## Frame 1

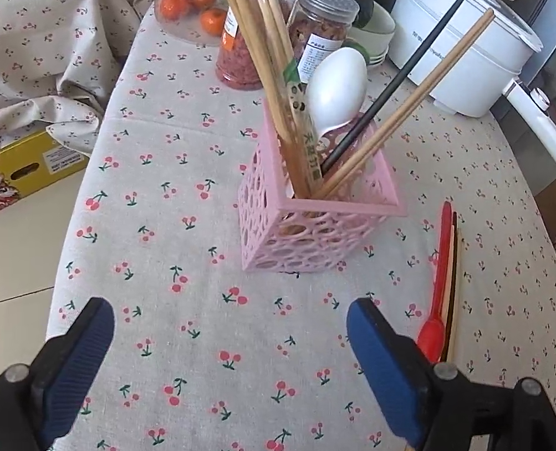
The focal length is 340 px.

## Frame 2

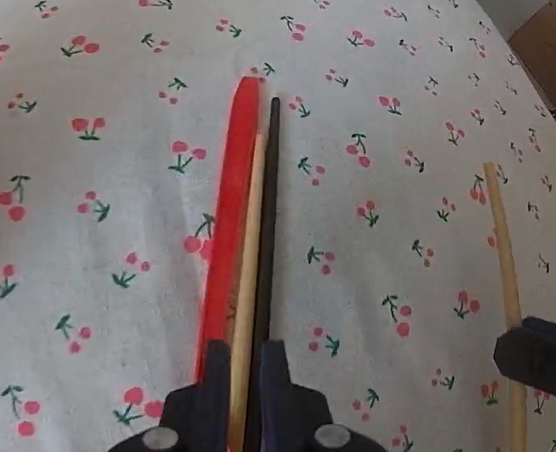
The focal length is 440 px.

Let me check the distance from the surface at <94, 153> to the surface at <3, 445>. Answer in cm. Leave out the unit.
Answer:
11.3
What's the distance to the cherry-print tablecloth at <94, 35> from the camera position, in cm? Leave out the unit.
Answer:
17.3
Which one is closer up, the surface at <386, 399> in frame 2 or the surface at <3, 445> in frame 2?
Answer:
surface at <3, 445> in frame 2
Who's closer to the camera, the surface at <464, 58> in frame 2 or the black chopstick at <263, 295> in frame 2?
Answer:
black chopstick at <263, 295> in frame 2
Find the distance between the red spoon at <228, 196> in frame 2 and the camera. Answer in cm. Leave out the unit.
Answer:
16.7
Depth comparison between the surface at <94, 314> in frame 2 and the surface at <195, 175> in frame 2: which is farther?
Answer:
surface at <195, 175> in frame 2
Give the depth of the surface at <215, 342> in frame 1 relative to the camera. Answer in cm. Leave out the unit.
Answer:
21.1
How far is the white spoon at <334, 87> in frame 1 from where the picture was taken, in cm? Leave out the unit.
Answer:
18.3
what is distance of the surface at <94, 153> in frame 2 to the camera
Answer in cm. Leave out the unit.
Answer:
15.6
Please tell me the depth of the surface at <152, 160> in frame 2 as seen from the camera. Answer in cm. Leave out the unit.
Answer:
16.3
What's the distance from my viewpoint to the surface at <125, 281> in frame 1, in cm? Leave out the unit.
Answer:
21.0
